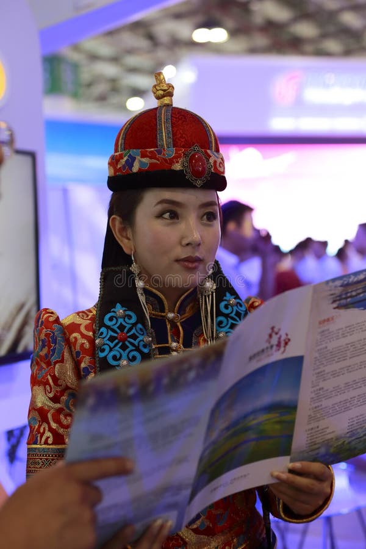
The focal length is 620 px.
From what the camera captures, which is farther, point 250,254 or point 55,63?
point 55,63

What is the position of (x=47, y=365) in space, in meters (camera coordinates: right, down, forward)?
(-0.25, 0.16, 1.12)

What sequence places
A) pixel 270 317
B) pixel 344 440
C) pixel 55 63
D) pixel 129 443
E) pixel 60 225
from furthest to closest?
pixel 55 63 → pixel 60 225 → pixel 344 440 → pixel 270 317 → pixel 129 443

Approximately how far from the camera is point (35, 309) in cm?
280

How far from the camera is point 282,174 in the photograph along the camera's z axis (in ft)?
11.6

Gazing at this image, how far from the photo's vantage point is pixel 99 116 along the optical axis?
557cm

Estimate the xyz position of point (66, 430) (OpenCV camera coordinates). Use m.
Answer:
(-0.21, 0.28, 1.10)

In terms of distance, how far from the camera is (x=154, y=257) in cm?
113

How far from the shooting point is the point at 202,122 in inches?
47.4

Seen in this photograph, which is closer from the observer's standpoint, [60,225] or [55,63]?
[60,225]

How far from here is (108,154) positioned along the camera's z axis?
558 centimetres

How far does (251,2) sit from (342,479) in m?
5.79

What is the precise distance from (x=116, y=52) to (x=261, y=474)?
7.92 m

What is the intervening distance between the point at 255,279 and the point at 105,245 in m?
2.26

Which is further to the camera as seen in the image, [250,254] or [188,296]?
[250,254]

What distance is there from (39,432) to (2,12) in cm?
217

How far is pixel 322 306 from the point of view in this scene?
2.98 ft

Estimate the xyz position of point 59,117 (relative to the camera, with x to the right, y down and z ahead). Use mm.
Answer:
(-1091, -1387, 5461)

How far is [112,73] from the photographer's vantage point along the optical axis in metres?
8.80

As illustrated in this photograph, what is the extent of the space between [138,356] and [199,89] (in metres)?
2.57

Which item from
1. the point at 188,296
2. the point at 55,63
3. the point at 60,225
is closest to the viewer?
the point at 188,296

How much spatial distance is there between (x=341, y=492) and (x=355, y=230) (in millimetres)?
1641

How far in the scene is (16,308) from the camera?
2.72 meters
